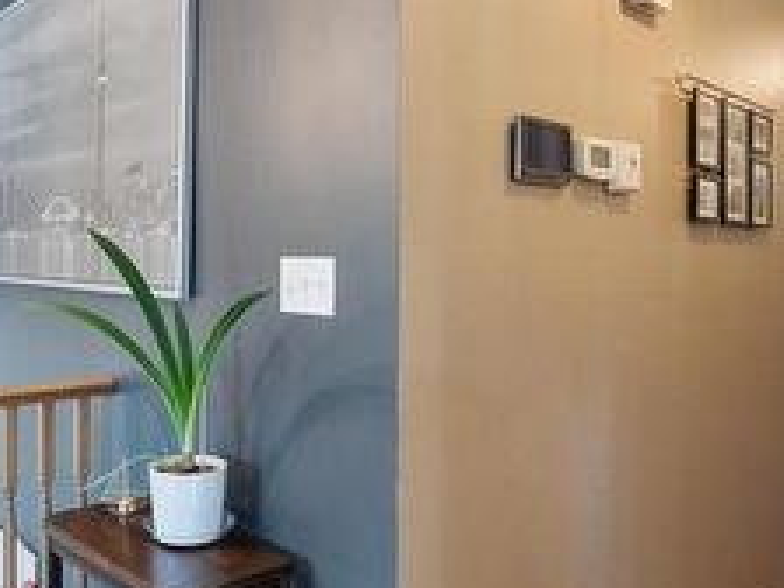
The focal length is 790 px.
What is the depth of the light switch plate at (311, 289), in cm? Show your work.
Edges: (307, 254), (307, 316)
True span ≈ 12.6 cm
Span in pixels = 316 − 254 = 62 px
Depth = focal length × true span / span in pixels = 790 × 12.6 / 62 = 160.5 cm
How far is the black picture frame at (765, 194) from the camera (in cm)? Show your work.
Edges: (763, 160), (762, 228)
True span ≈ 21.9 cm
Span in pixels = √((763 − 762)² + (228 − 160)²) = 68 px
Depth = focal length × true span / span in pixels = 790 × 21.9 / 68 = 254.4 cm
